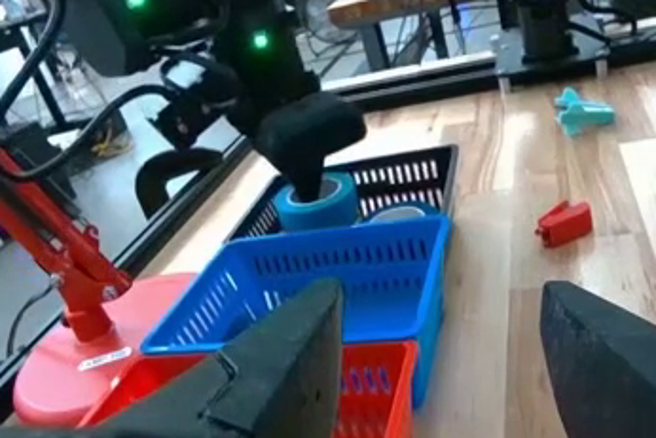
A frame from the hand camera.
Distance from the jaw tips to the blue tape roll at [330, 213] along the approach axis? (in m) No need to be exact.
Approx. 0.31 m
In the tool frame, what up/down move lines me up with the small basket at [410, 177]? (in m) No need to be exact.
Down: 0.08 m
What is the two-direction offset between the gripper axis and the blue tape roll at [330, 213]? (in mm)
Left: 54 mm, down: 92 mm
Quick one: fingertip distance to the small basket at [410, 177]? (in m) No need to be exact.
Approx. 0.38 m
